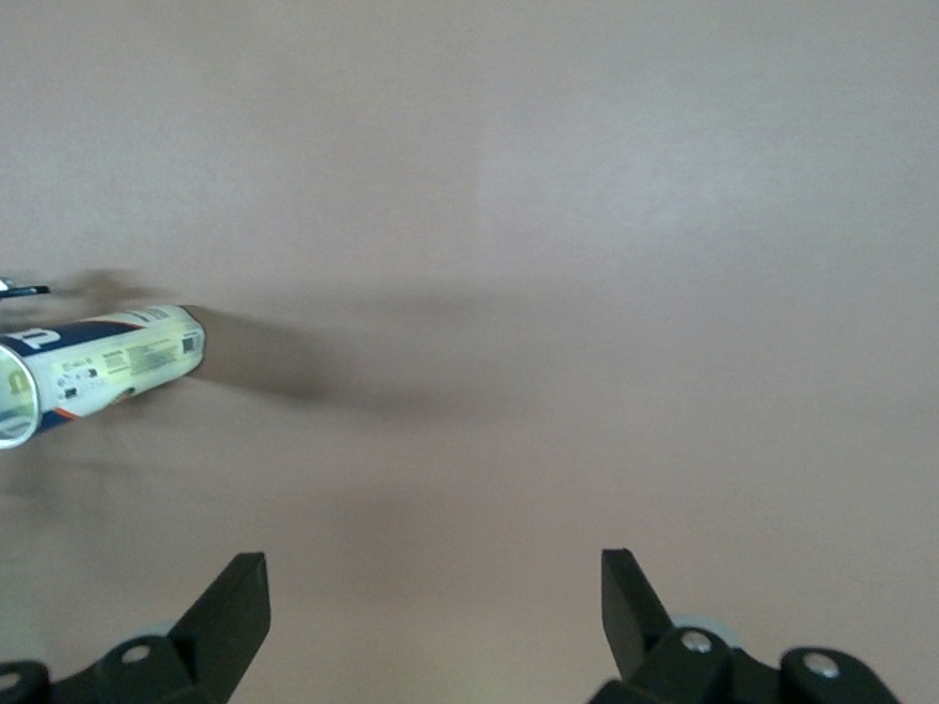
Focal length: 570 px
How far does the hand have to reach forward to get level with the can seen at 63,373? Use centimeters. 25.9cm
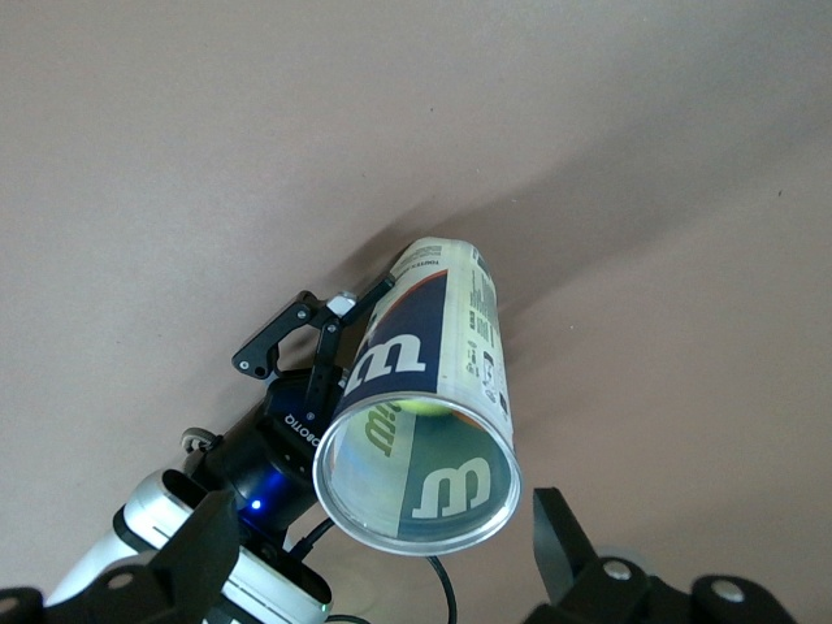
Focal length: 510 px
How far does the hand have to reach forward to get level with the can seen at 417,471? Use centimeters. 7.4cm
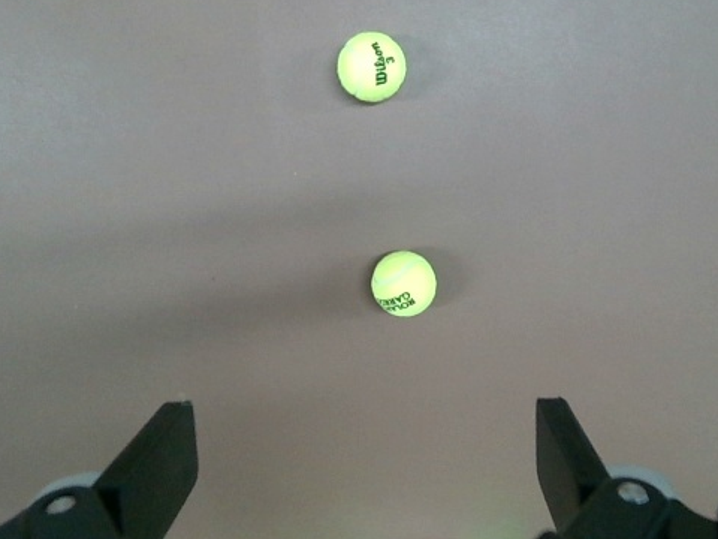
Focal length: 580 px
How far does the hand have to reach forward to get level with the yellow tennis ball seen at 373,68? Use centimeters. 40.6cm
